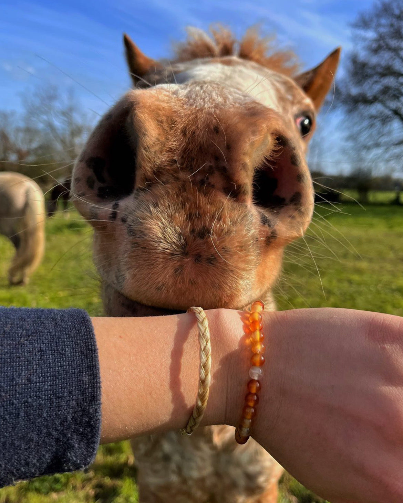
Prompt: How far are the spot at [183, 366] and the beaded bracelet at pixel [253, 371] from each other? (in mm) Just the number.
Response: 32

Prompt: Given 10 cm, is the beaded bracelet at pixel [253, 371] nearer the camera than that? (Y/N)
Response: N

